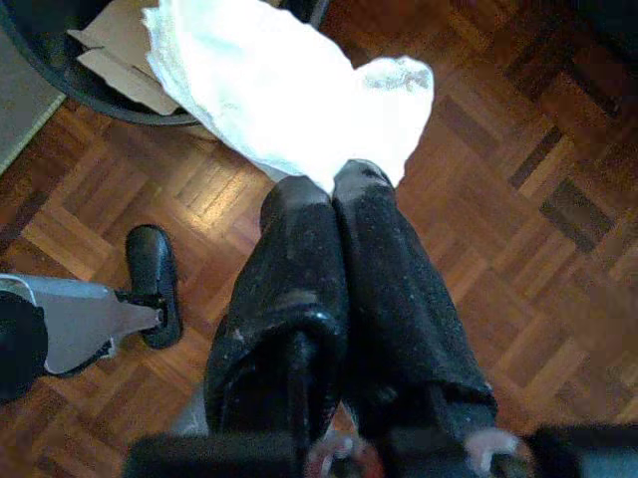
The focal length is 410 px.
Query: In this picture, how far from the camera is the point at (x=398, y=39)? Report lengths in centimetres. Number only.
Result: 62.9
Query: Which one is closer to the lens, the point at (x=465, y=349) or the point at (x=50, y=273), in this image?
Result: point at (x=465, y=349)
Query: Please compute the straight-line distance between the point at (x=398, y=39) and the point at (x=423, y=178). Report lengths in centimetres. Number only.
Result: 22.3
